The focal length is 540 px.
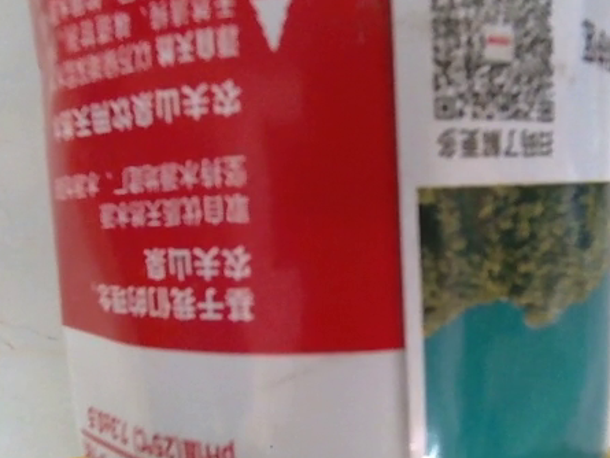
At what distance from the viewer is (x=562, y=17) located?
48mm

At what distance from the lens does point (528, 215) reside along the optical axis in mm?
47

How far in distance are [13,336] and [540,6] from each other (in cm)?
11.2

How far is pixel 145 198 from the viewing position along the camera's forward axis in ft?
0.163

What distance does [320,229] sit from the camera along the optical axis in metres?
0.045

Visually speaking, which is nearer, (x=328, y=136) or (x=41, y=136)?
(x=328, y=136)

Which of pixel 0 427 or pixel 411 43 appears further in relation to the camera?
pixel 0 427

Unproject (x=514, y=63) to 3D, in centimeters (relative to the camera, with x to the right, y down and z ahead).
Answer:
(1.8, -1.4, 4.6)

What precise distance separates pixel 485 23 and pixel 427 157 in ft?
0.041

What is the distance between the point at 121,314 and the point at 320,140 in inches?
1.00

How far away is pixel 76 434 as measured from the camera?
11.1 cm

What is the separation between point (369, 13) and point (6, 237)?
98mm

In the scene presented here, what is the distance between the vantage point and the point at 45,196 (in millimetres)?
113

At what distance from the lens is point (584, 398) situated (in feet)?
0.165

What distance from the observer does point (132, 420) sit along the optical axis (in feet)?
0.170

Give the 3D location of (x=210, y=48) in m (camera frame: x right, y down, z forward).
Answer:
(-0.008, -0.015, 0.046)

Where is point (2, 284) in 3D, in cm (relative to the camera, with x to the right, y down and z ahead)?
(-6.2, 1.1, 11.4)

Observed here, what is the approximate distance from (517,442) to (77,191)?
0.048 metres

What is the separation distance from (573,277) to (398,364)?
1.9 centimetres

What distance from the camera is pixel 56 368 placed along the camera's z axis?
0.112 meters

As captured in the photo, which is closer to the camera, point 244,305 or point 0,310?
point 244,305
